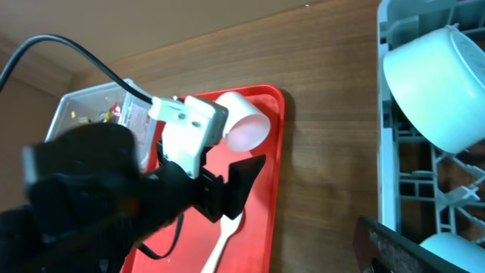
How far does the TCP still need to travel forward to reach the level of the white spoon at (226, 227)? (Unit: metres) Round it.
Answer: 0.22 m
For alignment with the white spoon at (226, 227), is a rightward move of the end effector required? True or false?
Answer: False
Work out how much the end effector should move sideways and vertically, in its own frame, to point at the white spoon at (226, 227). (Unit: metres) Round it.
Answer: Left by 0.02 m, down by 0.22 m
